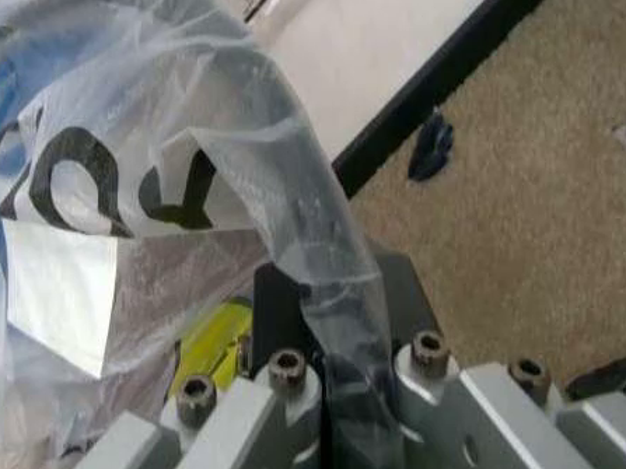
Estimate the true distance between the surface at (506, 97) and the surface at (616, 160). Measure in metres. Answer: 0.117 m
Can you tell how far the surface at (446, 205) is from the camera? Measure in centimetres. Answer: 51.0 cm
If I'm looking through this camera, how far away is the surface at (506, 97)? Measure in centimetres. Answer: 50.2 cm
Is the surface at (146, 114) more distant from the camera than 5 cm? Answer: yep
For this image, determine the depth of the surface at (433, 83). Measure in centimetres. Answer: 52.2 cm
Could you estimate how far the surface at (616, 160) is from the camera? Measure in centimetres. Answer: 42.3 cm
